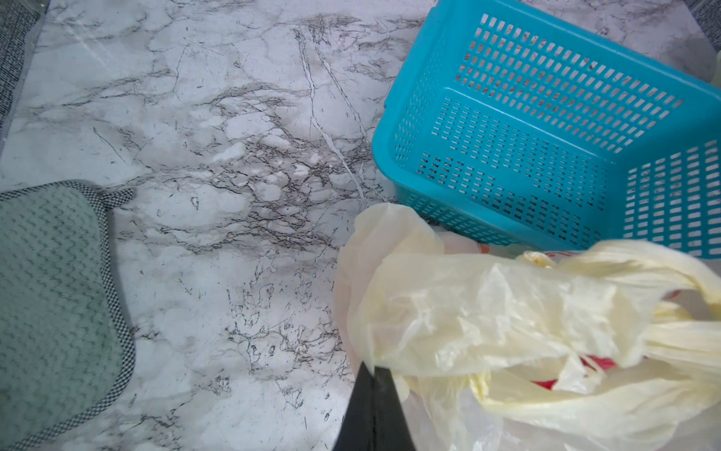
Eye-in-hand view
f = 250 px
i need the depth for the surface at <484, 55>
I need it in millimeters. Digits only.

323

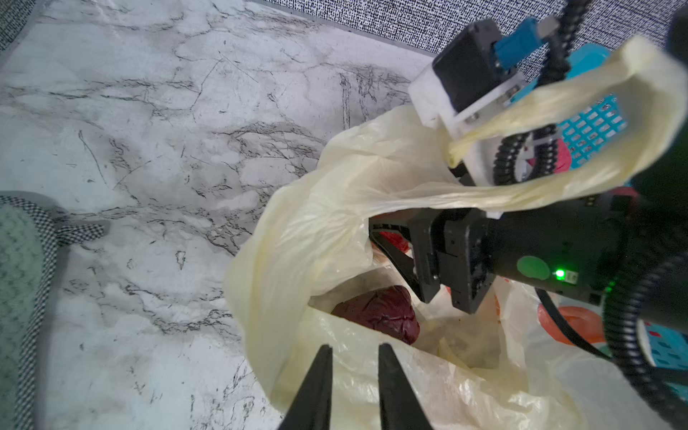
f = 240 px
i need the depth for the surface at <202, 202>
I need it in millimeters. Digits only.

230

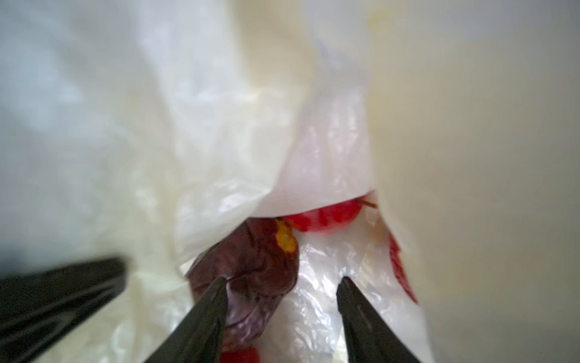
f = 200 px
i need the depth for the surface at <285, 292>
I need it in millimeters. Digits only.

113

